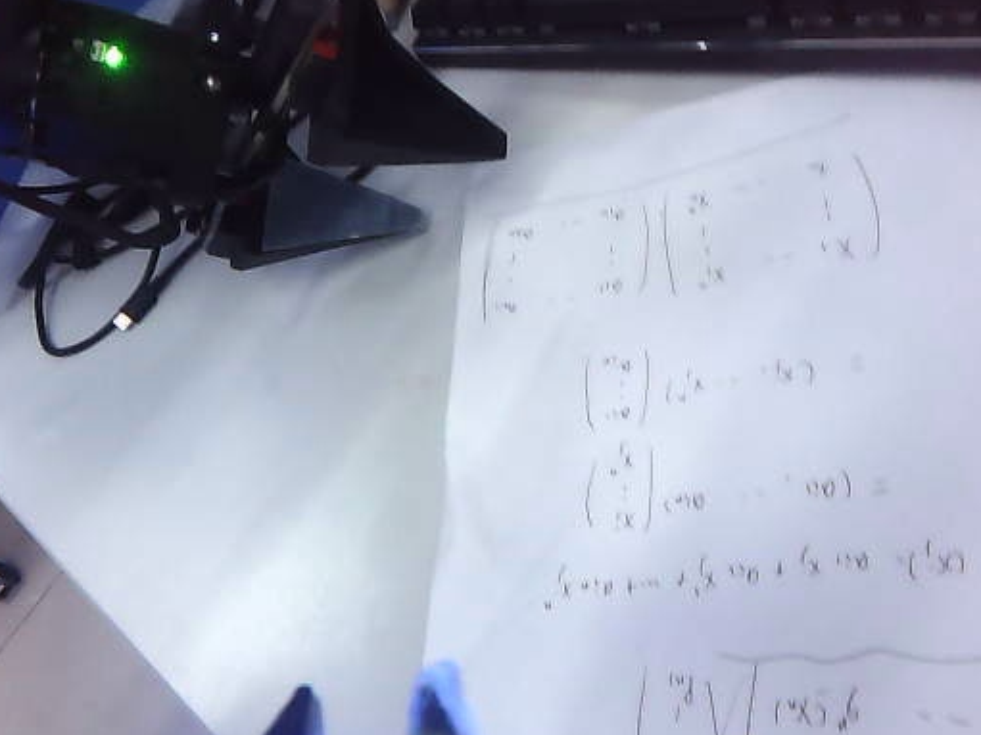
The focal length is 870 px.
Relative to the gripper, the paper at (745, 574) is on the right.
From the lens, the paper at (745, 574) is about 10.4 inches away.
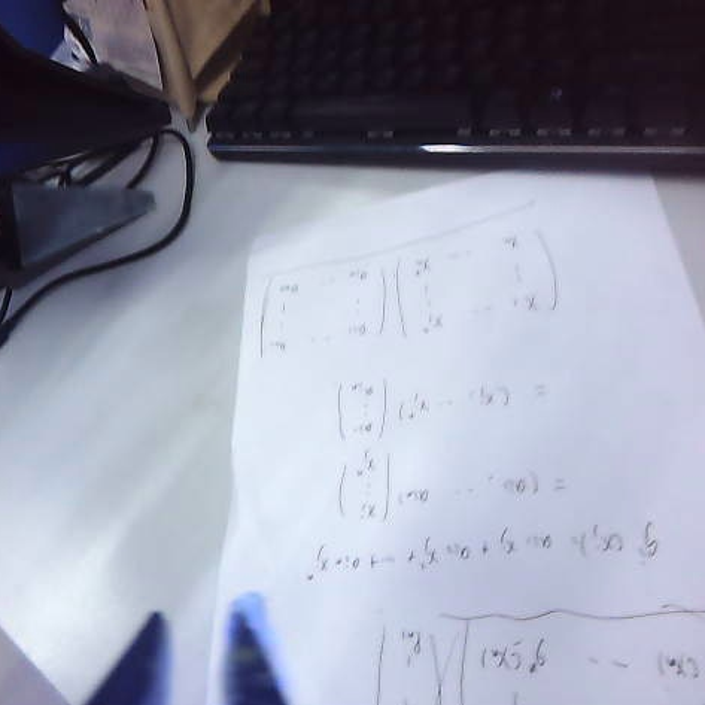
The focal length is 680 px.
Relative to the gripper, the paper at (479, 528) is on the right.
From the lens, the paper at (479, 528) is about 10.7 inches away.
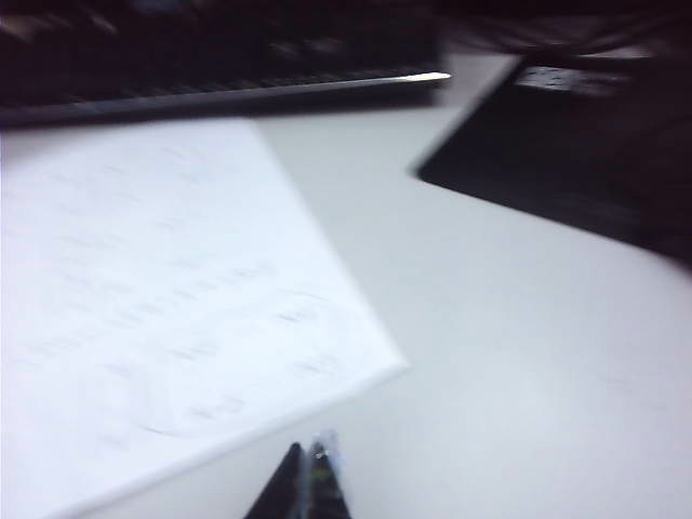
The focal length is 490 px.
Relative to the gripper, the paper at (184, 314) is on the left.
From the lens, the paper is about 10.4 inches away.
